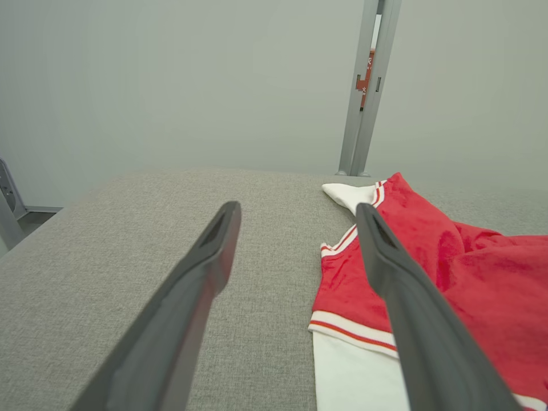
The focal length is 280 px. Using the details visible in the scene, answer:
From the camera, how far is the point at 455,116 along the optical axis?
704mm

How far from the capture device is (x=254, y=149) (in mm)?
775

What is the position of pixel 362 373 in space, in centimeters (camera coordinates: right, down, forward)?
(6.2, 11.7, 19.2)

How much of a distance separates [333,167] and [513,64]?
1.688 feet

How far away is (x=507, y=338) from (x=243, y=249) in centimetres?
23.2

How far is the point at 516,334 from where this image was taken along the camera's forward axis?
0.628 feet

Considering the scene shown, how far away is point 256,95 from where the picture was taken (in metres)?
0.699

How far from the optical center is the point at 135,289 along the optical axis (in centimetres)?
25.4

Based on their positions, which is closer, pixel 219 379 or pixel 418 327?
pixel 418 327

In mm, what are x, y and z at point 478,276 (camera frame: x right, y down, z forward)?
(172, 60, 225)

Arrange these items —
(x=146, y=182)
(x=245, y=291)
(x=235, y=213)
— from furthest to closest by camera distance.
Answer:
(x=146, y=182), (x=245, y=291), (x=235, y=213)

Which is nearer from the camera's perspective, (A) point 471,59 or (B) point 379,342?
(B) point 379,342

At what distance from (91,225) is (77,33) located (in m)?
0.569

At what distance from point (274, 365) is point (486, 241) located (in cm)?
22.7

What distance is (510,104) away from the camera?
2.227 ft

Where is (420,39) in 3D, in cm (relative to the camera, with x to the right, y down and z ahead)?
(34.4, -39.1, 61.4)

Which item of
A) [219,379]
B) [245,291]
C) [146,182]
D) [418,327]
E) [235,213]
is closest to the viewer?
[418,327]

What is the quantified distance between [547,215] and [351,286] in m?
0.363

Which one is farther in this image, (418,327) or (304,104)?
(304,104)

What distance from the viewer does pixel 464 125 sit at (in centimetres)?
71.6

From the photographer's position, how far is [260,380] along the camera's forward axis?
19.2 centimetres

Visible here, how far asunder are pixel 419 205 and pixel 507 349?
0.536 feet

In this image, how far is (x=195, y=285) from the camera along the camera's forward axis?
0.074 metres
